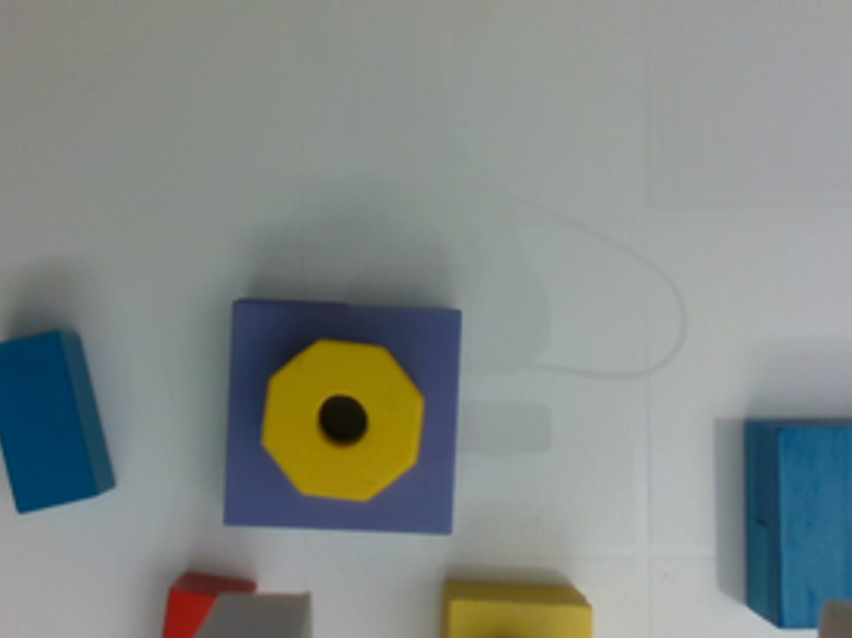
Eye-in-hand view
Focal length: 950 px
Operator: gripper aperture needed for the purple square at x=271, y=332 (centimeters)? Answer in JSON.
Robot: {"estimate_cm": 7.8}
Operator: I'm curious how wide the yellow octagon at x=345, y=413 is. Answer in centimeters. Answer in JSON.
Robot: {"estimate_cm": 4.8}
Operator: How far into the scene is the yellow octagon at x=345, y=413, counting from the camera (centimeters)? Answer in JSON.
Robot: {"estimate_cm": 32.1}
